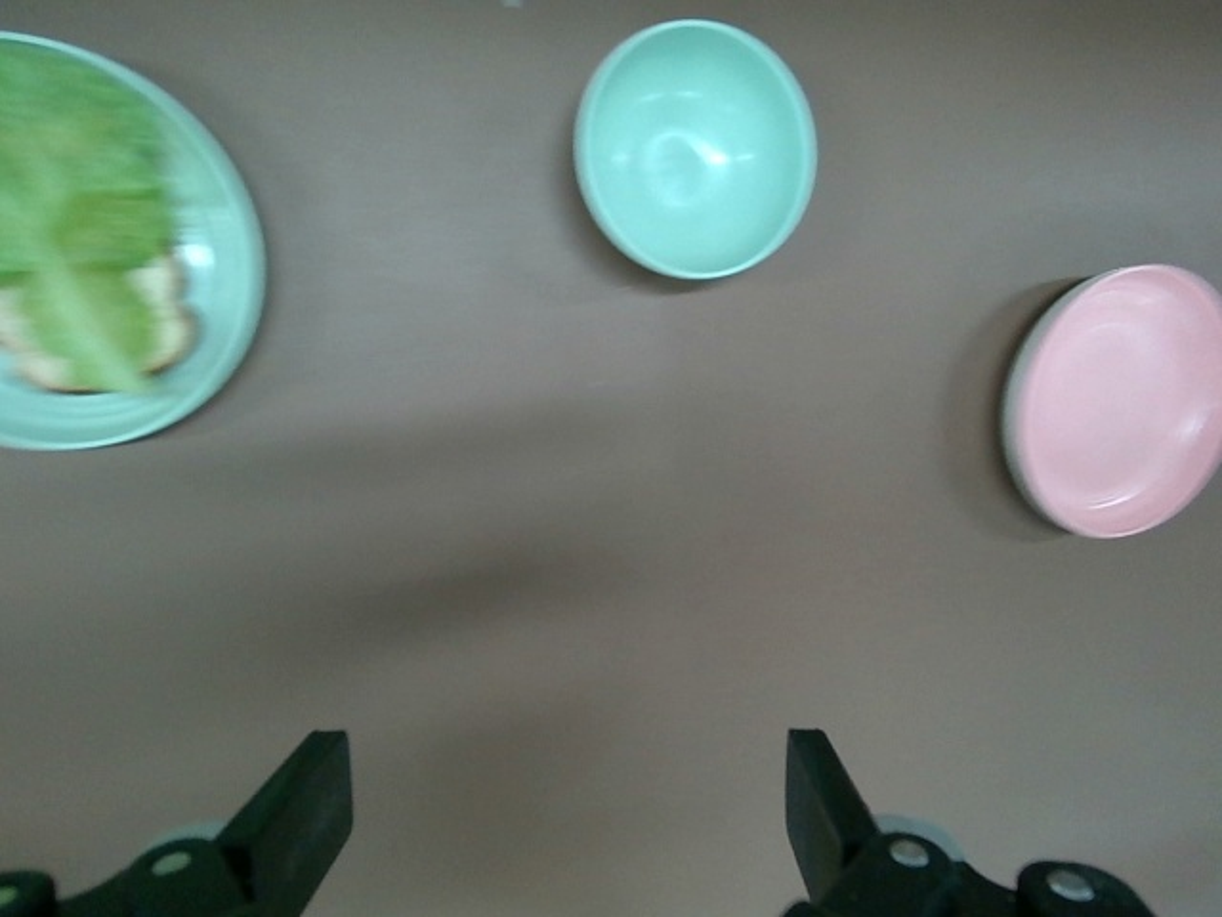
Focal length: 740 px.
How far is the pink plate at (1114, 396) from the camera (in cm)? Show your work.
True size ~ 19.7 cm
Opposite edges: (1113, 272), (1113, 535)
Size in pixels = 535 - 272 = 263 px
Distance from the camera = focal length * true size / size in pixels = 740 * 19.7 / 263 = 55.4 cm
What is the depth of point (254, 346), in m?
0.419
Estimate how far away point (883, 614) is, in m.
0.548
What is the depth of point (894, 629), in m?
0.553
